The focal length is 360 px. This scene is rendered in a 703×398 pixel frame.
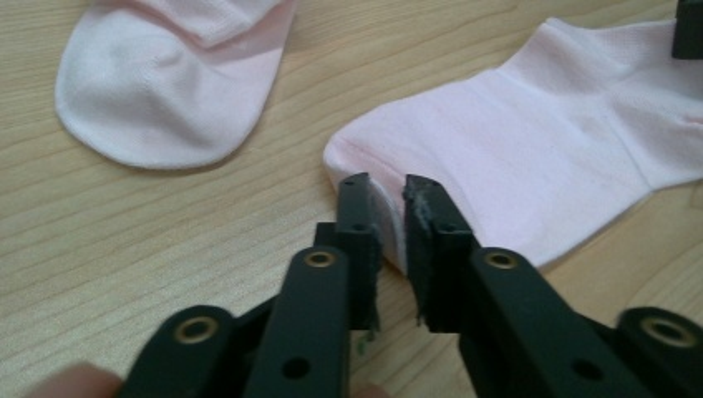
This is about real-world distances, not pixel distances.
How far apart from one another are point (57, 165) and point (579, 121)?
0.194 m

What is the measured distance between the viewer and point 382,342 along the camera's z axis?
10.1 centimetres

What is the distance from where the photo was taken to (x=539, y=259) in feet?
0.349

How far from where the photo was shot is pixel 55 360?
8.7 cm

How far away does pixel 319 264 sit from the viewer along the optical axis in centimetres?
6.9

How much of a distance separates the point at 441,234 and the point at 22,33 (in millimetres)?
168

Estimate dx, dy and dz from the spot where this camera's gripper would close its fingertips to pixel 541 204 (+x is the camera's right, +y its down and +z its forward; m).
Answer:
(0.053, -0.006, 0.005)

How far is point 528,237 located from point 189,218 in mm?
103

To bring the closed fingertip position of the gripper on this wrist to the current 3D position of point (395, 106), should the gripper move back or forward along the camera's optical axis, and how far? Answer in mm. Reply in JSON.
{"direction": "forward", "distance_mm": 21}

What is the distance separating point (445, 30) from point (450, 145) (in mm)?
82

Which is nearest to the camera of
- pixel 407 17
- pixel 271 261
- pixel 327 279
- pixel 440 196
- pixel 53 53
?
pixel 327 279

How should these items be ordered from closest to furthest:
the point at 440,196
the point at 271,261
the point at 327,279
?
the point at 327,279
the point at 440,196
the point at 271,261

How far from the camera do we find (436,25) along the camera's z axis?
0.581 feet

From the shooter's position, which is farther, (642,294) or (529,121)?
(529,121)

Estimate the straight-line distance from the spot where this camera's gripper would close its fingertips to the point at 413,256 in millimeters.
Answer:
30

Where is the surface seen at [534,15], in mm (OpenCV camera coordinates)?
(100, -101, 196)

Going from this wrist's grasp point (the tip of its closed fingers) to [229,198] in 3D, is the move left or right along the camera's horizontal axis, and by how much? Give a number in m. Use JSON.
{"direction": "left", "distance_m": 0.049}

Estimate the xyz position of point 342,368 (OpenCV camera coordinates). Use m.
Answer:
(-0.001, 0.023, 0.048)

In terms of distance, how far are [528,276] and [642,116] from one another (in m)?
0.140

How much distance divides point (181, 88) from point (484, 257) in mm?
104

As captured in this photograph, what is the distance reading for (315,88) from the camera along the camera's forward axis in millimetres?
143

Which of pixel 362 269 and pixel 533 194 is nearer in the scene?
pixel 362 269

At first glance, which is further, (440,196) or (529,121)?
(529,121)

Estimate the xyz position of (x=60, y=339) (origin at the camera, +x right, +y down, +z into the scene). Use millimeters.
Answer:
(-73, 35, 89)

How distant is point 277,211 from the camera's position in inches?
4.54

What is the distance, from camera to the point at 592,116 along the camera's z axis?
0.155m

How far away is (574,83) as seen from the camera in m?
0.160
